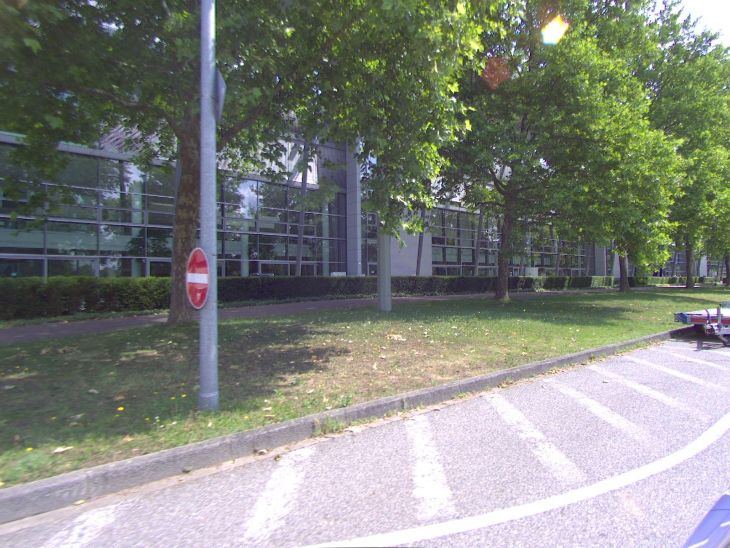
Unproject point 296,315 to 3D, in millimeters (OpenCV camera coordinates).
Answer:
(-2301, 1353, 15453)

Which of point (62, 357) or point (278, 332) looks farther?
point (278, 332)

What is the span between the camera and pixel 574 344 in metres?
8.88

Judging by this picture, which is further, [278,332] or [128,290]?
[128,290]

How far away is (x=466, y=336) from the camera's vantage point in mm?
9726

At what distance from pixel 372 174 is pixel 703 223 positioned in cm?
2720

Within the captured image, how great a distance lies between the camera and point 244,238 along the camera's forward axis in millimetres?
35871

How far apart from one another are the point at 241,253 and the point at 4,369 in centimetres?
2919

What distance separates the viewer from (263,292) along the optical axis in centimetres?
2090

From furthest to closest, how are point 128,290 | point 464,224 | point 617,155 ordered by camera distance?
point 464,224
point 128,290
point 617,155

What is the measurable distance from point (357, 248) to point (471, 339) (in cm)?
2948

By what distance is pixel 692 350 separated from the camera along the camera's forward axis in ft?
29.4

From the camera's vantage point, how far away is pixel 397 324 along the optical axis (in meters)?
11.6

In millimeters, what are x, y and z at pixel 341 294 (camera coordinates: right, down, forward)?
(-1161, 991, 23214)

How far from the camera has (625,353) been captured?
28.1 ft

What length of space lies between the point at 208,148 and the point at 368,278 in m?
19.8

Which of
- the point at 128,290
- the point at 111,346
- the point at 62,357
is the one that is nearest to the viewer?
the point at 62,357

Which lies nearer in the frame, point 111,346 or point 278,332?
point 111,346

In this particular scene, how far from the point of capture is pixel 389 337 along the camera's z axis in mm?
9549

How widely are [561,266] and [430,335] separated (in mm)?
60690

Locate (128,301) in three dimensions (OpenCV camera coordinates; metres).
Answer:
(-9.07, 1.01, 17.63)

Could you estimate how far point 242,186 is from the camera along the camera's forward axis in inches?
1368

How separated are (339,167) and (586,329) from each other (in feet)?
24.4
